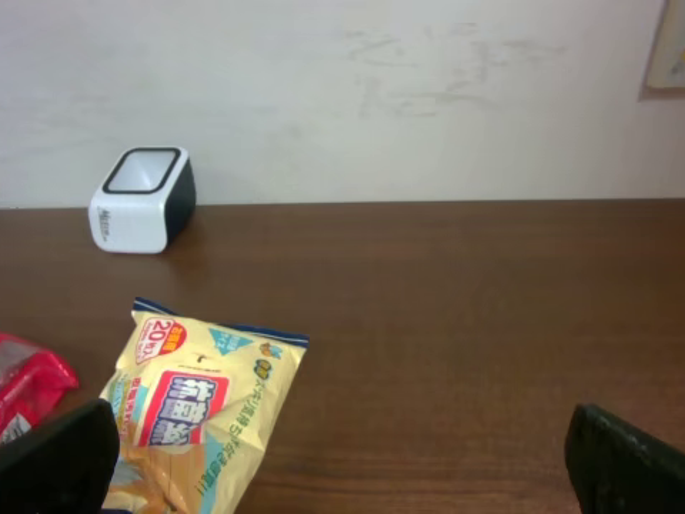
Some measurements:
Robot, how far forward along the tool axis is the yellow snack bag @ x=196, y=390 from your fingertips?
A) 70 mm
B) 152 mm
B
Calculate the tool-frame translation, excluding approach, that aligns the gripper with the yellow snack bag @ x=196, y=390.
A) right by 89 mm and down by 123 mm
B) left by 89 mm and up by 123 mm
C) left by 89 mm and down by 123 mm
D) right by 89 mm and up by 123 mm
C
